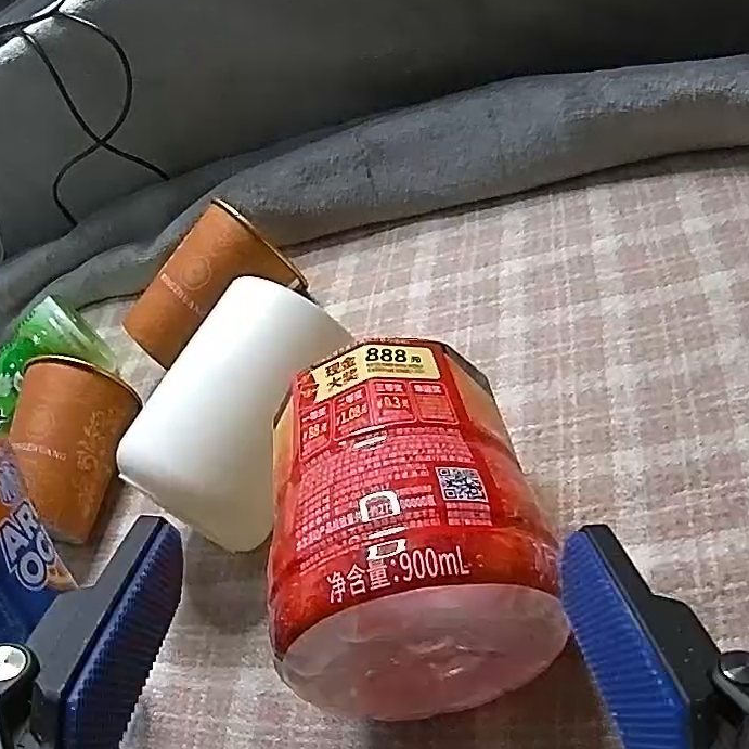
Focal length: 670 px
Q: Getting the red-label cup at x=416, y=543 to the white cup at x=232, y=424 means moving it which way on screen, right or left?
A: left
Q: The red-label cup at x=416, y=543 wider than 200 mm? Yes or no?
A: no
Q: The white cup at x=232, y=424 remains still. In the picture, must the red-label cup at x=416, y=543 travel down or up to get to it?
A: up
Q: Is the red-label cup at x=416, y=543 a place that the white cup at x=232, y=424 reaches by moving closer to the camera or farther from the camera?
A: closer
